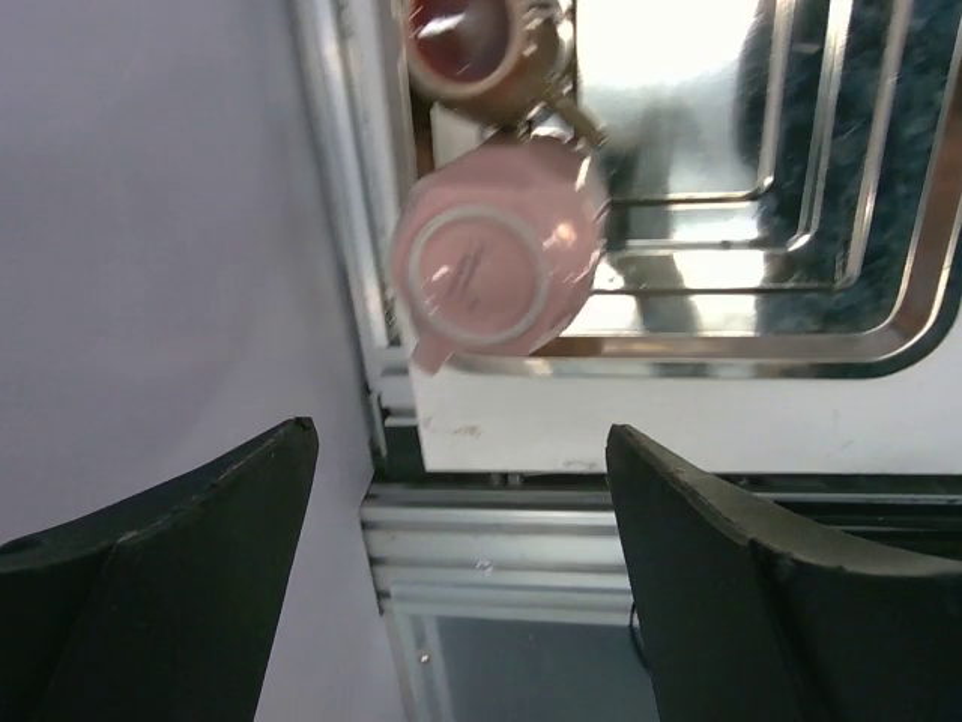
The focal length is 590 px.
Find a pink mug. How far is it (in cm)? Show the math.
Location: (475, 273)
Edge pixels: (480, 144), (519, 356)
Size in the image = √((519 − 480)² + (356 − 144)²) = 216 px
Physical size ≈ 7.5 cm
Depth = focal length × physical size ÷ size in the image = 590 × 7.5 ÷ 216 = 20.5 cm
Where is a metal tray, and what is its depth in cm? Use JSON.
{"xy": [842, 340], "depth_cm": 28.7}
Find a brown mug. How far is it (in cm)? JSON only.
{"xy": [466, 39], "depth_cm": 18.8}
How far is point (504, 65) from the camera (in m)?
0.189
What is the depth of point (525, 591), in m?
0.387
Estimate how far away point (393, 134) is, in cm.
28.8
